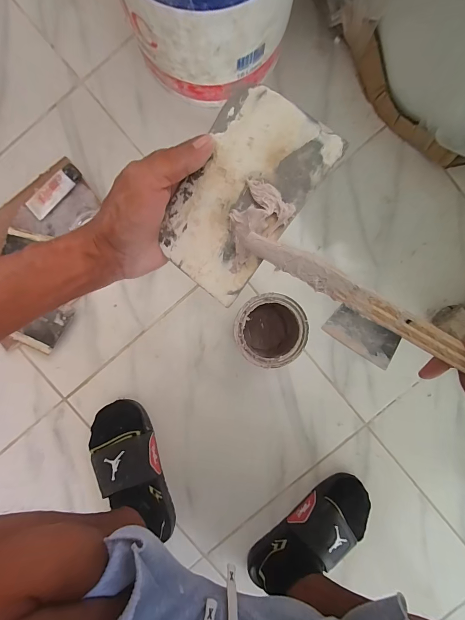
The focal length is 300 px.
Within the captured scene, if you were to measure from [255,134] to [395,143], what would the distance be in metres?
0.44

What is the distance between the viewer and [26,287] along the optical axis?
217mm

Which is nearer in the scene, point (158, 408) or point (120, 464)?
point (120, 464)

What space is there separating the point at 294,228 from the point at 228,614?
1.863 feet

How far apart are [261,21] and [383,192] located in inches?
12.20

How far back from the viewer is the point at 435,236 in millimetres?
535

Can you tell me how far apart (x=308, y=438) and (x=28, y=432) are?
51.9 centimetres

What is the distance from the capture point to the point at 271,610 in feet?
1.11

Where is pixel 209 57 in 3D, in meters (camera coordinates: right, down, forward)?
(-0.032, -0.352, 0.458)

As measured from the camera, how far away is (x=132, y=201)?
0.22 metres

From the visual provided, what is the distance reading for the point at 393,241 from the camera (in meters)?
0.54

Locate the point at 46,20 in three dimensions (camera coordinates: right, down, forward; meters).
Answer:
(-0.317, -0.488, 0.563)

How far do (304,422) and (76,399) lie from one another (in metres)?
0.42

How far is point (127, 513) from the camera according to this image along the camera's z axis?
386 millimetres

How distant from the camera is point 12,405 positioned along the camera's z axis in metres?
0.53

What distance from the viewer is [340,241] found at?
0.55 m

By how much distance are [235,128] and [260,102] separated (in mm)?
23

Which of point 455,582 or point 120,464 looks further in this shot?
point 455,582

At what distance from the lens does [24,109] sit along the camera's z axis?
0.56 meters

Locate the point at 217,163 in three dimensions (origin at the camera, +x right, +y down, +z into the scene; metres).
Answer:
(-0.012, -0.113, 0.246)

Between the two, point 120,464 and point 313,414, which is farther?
point 313,414
